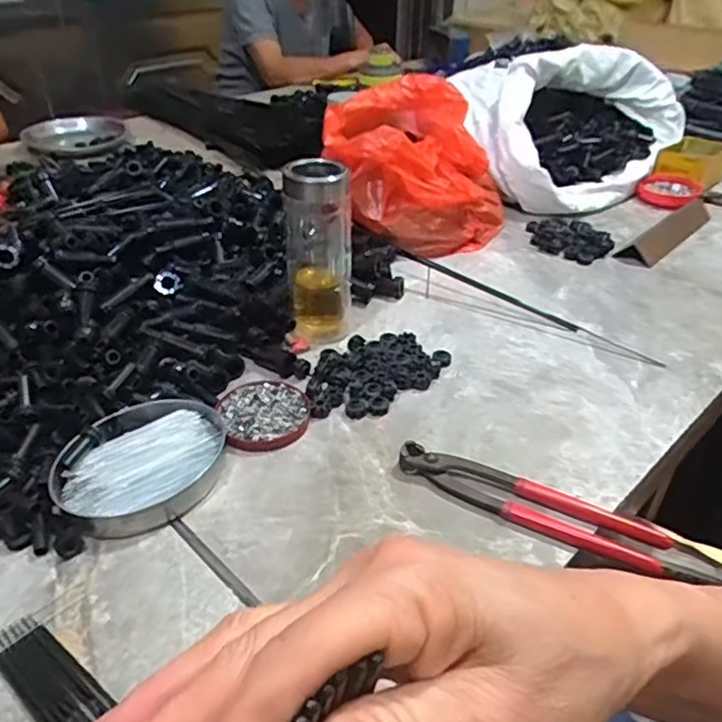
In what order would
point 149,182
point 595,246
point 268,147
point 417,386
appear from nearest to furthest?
point 417,386 → point 595,246 → point 149,182 → point 268,147

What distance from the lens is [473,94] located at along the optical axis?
1.01 metres

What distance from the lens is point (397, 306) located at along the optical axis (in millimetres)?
724

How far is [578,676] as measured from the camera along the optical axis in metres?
0.17

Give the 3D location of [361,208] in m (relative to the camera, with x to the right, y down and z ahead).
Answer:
(0.001, -0.191, 0.802)

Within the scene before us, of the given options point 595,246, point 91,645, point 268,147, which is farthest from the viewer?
point 268,147

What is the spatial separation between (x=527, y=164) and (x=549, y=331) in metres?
0.32

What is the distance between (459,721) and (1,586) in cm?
37.7

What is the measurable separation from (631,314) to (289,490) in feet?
1.44

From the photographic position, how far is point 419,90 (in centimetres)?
89.2

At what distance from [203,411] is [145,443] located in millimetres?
56

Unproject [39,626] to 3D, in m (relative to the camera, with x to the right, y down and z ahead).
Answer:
(-0.202, 0.167, 0.401)

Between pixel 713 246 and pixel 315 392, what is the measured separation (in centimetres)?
60.0

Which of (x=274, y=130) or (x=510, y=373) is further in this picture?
(x=274, y=130)

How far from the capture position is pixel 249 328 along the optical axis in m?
0.63

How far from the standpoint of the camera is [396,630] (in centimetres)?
16.1

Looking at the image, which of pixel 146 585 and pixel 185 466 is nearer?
pixel 146 585

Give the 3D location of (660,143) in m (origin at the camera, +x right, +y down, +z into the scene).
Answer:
(0.482, -0.351, 1.028)

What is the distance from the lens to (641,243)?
0.89 meters

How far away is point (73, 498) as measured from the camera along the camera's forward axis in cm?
47.3

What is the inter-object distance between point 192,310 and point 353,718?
535mm

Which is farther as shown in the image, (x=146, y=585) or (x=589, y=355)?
(x=589, y=355)

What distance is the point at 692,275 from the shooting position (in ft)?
2.58
